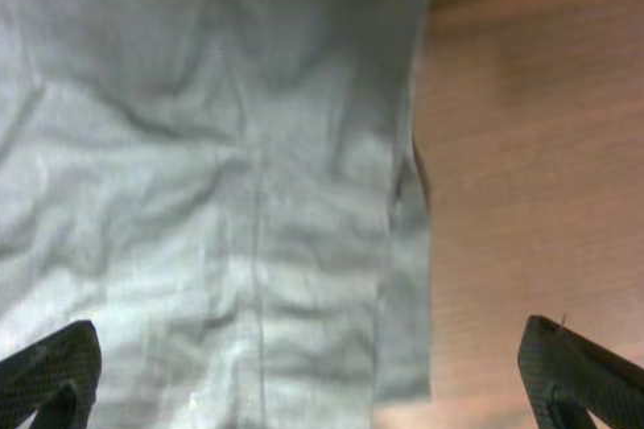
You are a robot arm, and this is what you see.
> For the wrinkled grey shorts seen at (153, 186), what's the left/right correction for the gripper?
Left 5.4 centimetres.
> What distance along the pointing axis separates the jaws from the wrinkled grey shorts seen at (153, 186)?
6.7 centimetres.
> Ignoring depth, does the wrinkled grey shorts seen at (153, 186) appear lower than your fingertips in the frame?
No.
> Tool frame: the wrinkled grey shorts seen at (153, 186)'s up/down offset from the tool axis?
Up 1.2 centimetres.
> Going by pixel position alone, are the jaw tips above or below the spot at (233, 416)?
Above.
